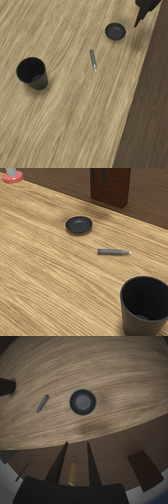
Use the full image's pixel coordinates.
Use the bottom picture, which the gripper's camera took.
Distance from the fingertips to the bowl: fourteen centimetres.
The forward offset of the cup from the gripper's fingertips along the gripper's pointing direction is eight centimetres.
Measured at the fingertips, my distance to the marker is nineteen centimetres.
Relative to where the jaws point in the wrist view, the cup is fifteen centimetres up.
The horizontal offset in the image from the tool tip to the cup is thirty centimetres to the left.
